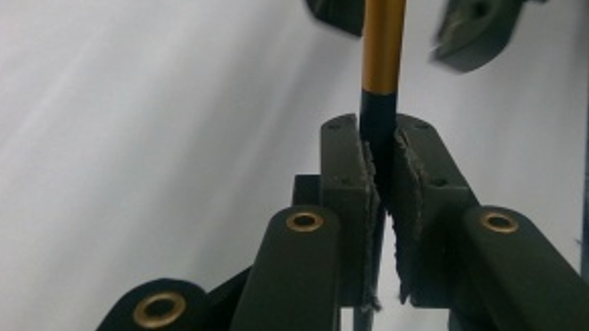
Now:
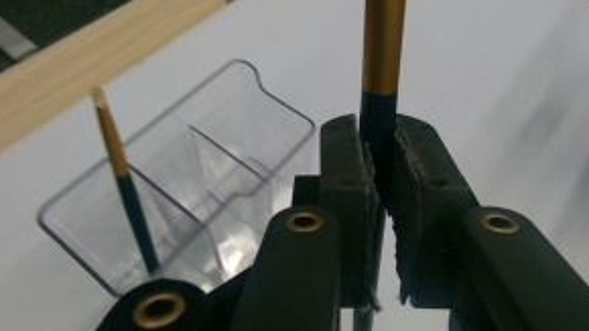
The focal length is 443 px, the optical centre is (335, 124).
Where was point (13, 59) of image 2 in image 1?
out of view
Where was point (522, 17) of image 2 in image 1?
out of view
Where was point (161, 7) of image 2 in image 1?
out of view
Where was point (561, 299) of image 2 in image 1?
on the gripper
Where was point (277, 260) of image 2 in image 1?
on the gripper
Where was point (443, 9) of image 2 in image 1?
out of view
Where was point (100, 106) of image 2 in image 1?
out of view
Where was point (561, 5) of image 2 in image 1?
out of view
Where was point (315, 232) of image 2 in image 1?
on the gripper
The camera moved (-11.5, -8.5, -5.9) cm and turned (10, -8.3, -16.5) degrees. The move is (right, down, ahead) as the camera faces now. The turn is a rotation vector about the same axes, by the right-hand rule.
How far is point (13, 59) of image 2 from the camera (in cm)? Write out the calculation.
Same point in image 1: out of view, so can't triangulate
Estimated depth ≈ 122.3 cm
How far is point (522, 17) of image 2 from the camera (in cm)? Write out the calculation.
Same point in image 1: out of view, so can't triangulate
Estimated depth ≈ 47.0 cm
